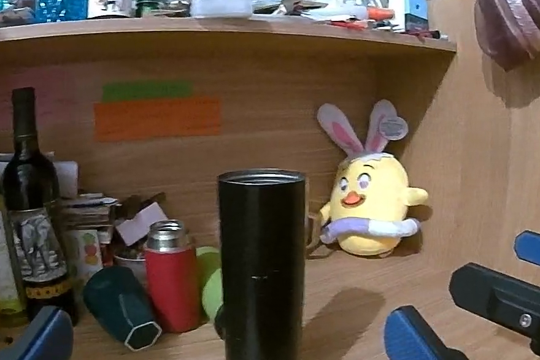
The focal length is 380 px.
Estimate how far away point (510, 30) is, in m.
0.303
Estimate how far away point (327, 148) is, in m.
0.699
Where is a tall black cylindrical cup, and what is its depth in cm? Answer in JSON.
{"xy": [261, 203], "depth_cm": 24.1}
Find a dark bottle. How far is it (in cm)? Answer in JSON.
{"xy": [30, 181], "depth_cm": 38.2}
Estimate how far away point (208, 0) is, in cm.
34.9
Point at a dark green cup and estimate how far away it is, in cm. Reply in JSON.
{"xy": [115, 297], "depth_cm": 40.4}
